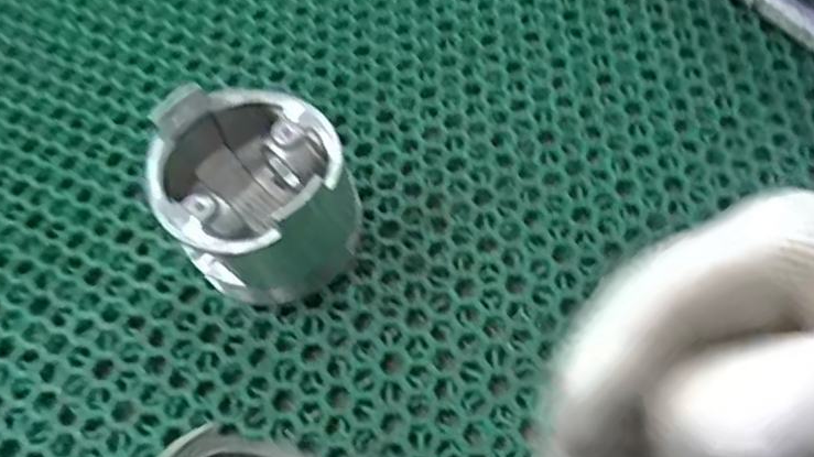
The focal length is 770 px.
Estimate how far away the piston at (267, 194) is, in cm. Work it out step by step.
Endpoints: (253, 89), (253, 306)
True span ≈ 8.5 cm
Apparent span = 306 − 89 = 217 px
Depth = focal length × true span ÷ apparent span = 770 × 8.5 ÷ 217 = 30.2 cm
